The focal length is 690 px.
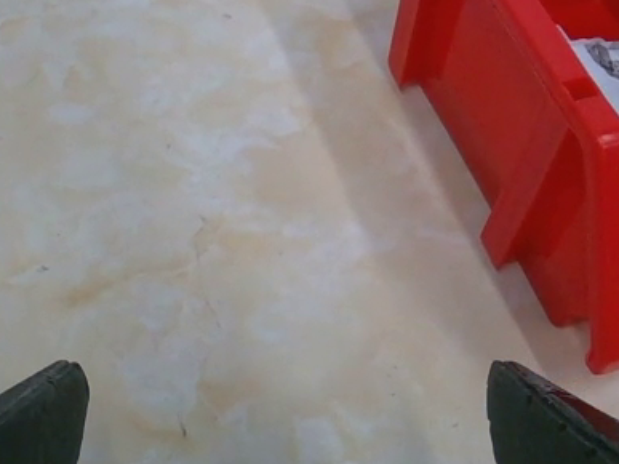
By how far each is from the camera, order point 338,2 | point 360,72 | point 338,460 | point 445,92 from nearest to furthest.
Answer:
point 338,460 < point 445,92 < point 360,72 < point 338,2

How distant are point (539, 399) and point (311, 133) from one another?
0.174 metres

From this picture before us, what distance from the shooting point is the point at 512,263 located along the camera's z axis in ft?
0.795

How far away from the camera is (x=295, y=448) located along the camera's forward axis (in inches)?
7.90

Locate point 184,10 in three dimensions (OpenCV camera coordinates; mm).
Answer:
(-56, -98, 315)

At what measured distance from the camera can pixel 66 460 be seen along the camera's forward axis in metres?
0.132

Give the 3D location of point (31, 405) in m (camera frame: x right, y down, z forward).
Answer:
(-0.047, 0.030, 0.114)

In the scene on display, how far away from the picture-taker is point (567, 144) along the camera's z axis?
18.5 centimetres

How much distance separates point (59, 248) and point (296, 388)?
97mm

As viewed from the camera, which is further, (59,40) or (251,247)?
(59,40)

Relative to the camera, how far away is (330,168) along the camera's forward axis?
0.868ft

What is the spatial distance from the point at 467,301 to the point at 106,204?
133 millimetres

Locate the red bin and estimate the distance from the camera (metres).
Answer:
[507,84], 0.217 metres

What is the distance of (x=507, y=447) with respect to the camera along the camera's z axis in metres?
0.134

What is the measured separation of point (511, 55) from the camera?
0.211m

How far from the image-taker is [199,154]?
0.266 meters

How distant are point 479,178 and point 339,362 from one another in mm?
90

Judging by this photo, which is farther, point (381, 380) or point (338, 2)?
point (338, 2)
